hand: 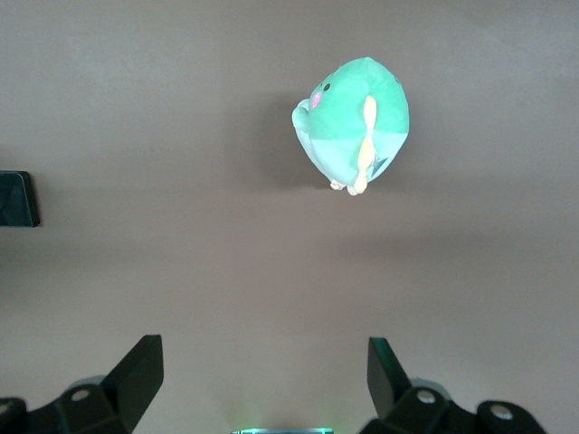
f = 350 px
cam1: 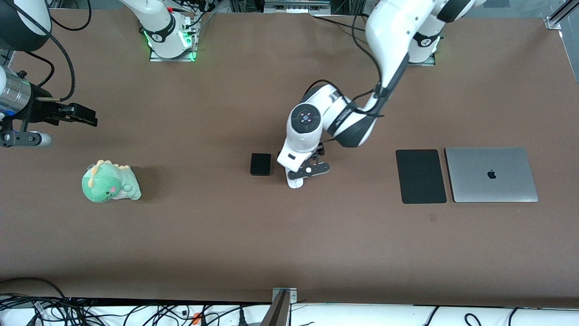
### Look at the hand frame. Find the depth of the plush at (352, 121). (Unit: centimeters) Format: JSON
{"result_cm": 32.8}

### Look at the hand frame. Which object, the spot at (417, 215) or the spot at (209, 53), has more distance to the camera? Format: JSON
{"result": "spot at (417, 215)"}

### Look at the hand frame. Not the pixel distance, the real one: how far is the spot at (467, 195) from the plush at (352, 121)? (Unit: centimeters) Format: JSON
{"result_cm": 30.2}

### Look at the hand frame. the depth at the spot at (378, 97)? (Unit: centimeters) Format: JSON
{"result_cm": 32.3}

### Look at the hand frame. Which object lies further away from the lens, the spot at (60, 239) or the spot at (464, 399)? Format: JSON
{"result": "spot at (464, 399)"}

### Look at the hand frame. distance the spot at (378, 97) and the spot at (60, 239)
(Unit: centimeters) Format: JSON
{"result_cm": 51.5}

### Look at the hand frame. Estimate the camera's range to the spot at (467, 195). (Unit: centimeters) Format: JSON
{"result_cm": 53.5}

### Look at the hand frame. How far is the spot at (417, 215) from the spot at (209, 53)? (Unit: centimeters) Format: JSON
{"result_cm": 38.4}

